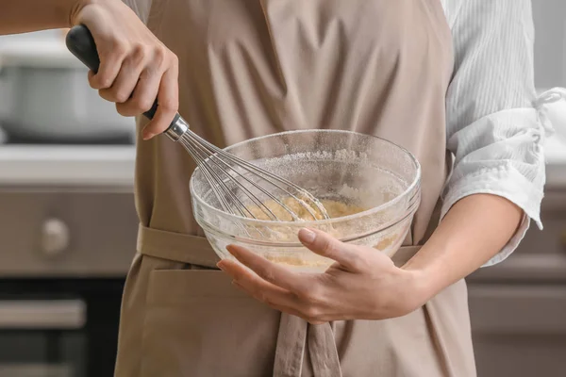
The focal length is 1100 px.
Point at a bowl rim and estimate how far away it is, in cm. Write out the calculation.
Position in the image: (313, 221)
Edge pixels: (191, 193), (419, 176)
Apparent span = √((419 - 191)² + (193 - 176)²) = 229 px
Actual span ≈ 20.3 cm
Distance from the camera = focal length · actual span / apparent span = 1100 · 20.3 / 229 = 97.5 cm
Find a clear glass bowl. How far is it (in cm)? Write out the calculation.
Position in the image: (325, 179)
Edge pixels: (195, 213), (420, 179)
Apparent span = √((420 - 195)² + (213 - 179)²) = 228 px
Actual span ≈ 23.5 cm
Distance from the camera = focal length · actual span / apparent span = 1100 · 23.5 / 228 = 113.4 cm
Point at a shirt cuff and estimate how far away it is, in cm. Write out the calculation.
Position in the image: (503, 189)
Edge pixels: (460, 179), (541, 223)
Apparent span = √((541 - 460)² + (223 - 179)²) = 92 px
Actual span ≈ 9.8 cm
Distance from the camera = focal length · actual span / apparent span = 1100 · 9.8 / 92 = 117.2 cm
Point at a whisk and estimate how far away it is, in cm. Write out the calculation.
Position in the image: (215, 160)
Edge pixels: (66, 40), (315, 219)
Apparent span = √((315 - 66)² + (219 - 40)²) = 307 px
Actual span ≈ 31.0 cm
Distance from the camera = focal length · actual span / apparent span = 1100 · 31.0 / 307 = 111.1 cm
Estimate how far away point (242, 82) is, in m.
1.169
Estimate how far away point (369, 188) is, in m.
1.165
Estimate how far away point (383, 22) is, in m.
1.175
